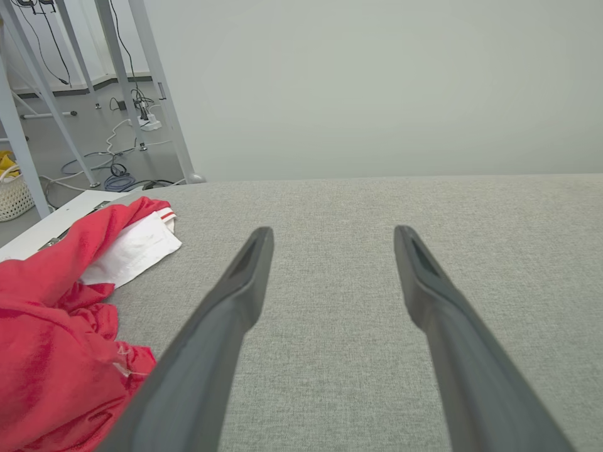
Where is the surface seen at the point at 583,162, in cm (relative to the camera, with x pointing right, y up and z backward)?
(62.1, 13.8, -61.5)

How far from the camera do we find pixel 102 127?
181.8 cm

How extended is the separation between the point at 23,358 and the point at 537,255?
40.4 cm

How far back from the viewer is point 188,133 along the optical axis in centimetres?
68.4

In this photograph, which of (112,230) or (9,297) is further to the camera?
(112,230)

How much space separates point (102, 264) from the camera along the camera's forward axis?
1.022 feet

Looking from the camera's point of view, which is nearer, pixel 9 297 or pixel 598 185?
pixel 9 297

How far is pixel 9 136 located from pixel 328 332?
42.36 inches

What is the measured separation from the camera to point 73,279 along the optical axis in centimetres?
24.8

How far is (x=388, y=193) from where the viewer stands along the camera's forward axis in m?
0.404

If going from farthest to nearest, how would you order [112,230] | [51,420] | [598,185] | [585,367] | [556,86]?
[556,86] → [598,185] → [112,230] → [585,367] → [51,420]

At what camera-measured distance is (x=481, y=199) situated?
0.373 metres

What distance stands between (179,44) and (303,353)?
59.6cm

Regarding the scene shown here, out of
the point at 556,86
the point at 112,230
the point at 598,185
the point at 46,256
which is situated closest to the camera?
the point at 46,256

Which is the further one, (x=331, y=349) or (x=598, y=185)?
(x=598, y=185)

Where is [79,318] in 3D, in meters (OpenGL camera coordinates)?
(-0.166, -0.069, -0.237)

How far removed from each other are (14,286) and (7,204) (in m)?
1.163

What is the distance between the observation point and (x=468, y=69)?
534 mm

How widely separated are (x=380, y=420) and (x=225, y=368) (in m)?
0.170

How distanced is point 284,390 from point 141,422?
0.591ft

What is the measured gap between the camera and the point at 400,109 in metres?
0.595

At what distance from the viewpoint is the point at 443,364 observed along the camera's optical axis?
65mm

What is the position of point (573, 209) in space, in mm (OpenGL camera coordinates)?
(327, 19, -340)
